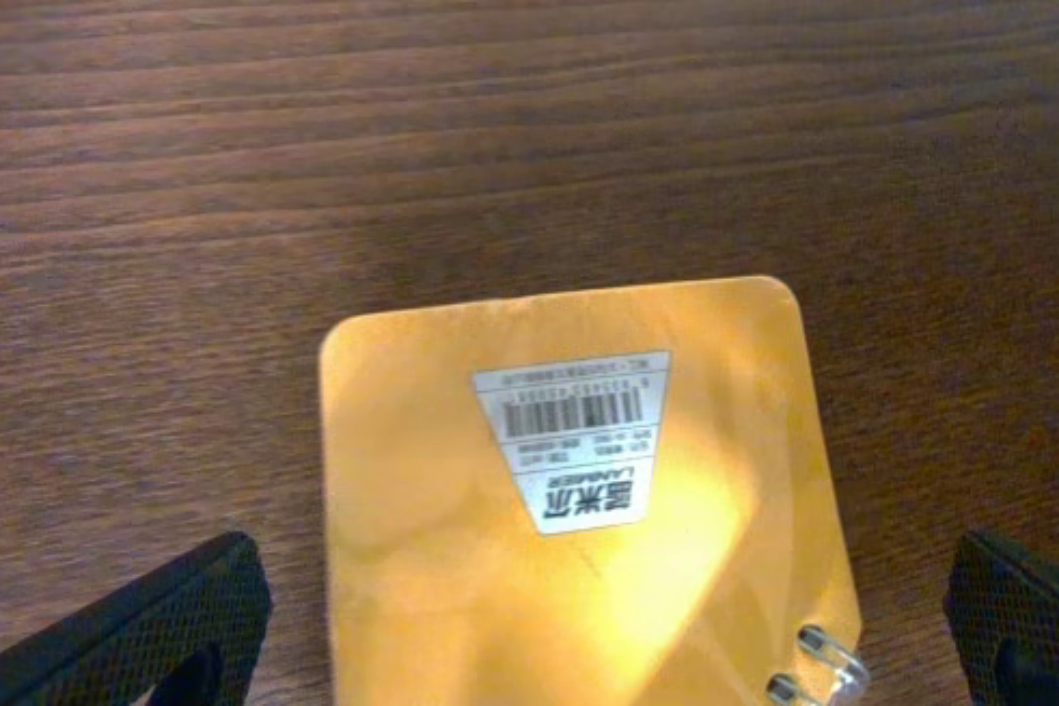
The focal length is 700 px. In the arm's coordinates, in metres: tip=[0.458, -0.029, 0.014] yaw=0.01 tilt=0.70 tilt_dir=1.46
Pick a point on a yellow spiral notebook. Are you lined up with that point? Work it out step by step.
Yellow spiral notebook: at (587, 558)
Spot straight below the gripper: (602, 558)
Error right in the image ≈ -0.002 m
Error up in the image ≈ 0.000 m
Image right, in the arm's axes = (cos(yaw), sin(yaw)) = (cos(0.01), sin(0.01)) = (1.000, 0.010)
Image up, in the arm's axes = (-sin(yaw), cos(yaw)) = (-0.010, 1.000)
Move = error right · image right + error up · image up = -0.002 · (1.000, 0.010) + 0.000 · (-0.010, 1.000) = (-0.002, 0.000) m
Target = tip + move = (0.458, -0.029) + (-0.002, 0.000) = (0.456, -0.029) m
Distance to move = √((-0.002)² + 0.000²) = 0.002 m
Lined up (within 0.02 m)? 0.002 < 0.02, so yes
